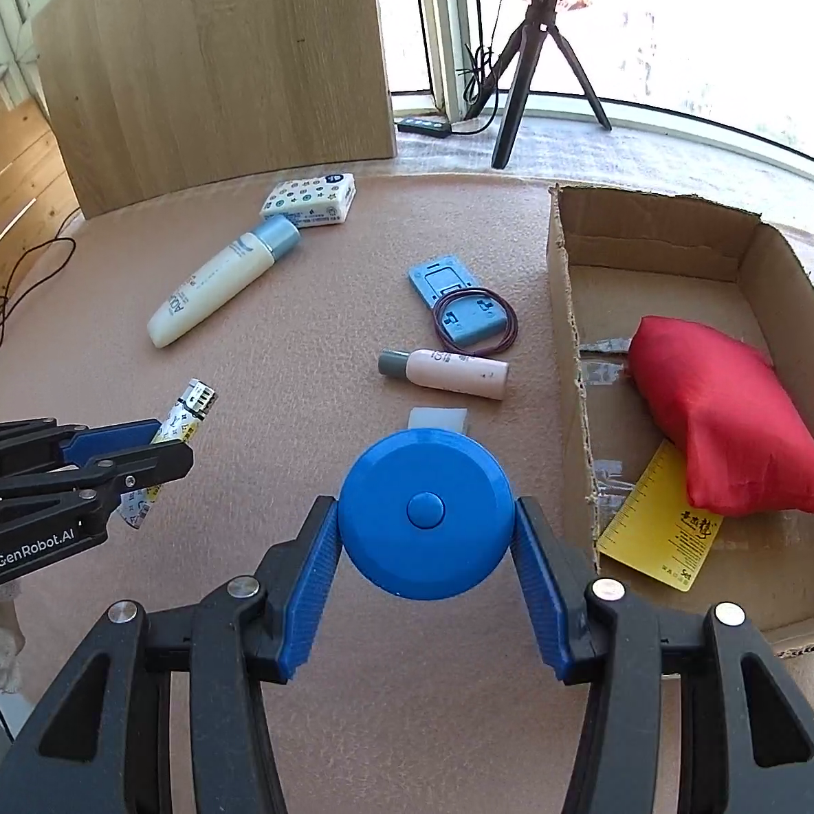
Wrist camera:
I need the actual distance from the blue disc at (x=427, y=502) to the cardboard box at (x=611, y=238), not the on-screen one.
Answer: ~23 cm.
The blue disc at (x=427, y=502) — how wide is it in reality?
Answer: ~5 cm.
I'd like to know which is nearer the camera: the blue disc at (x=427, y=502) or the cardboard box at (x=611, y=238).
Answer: The blue disc.
